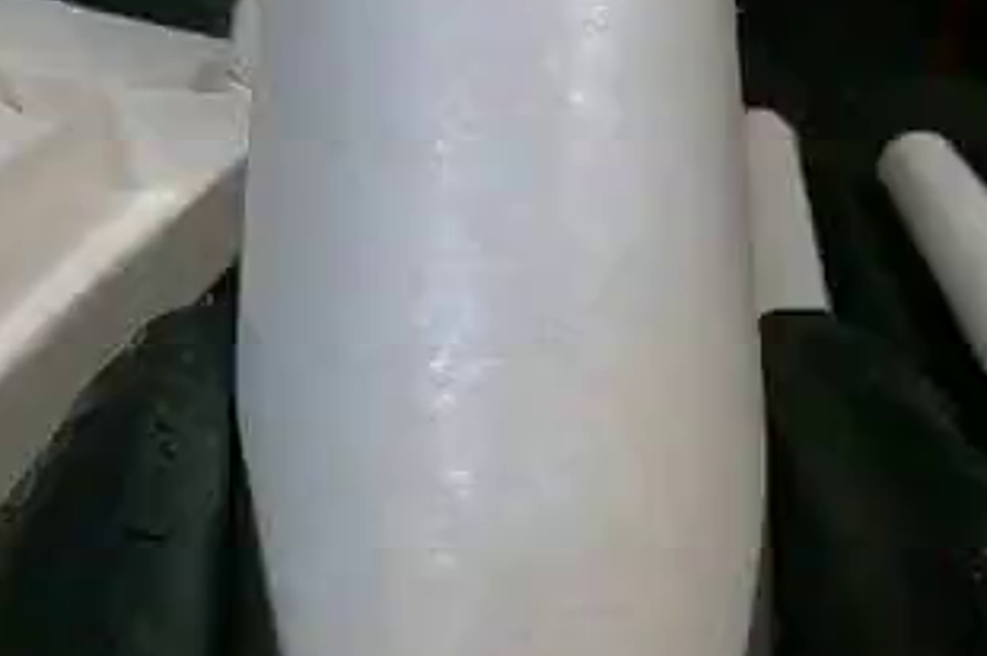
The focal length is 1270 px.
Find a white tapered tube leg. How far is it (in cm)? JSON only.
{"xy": [501, 386], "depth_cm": 8.3}
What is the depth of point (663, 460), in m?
0.08
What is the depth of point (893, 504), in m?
0.08
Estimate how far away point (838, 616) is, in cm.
7.8
